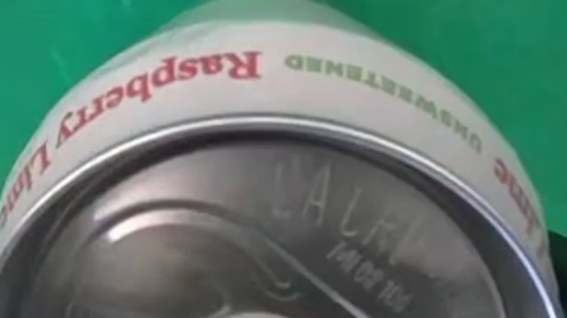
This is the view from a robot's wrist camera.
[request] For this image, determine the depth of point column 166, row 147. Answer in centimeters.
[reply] Approx. 6.5 cm.
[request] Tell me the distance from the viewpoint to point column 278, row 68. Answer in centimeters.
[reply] Approx. 6.8 cm.
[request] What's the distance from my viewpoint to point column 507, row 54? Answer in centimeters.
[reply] Approx. 16.0 cm.
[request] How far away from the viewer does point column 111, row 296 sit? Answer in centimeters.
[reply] Approx. 7.1 cm.
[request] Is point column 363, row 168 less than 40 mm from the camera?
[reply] No.
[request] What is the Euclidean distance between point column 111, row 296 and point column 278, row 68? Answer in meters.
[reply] Approx. 0.034 m.
